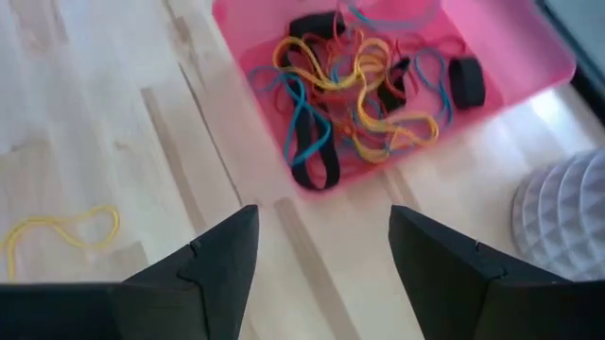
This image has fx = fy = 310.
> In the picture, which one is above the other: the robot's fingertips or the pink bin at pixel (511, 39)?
the pink bin at pixel (511, 39)
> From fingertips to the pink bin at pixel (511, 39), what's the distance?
0.351 metres
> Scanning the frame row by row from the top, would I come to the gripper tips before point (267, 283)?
yes
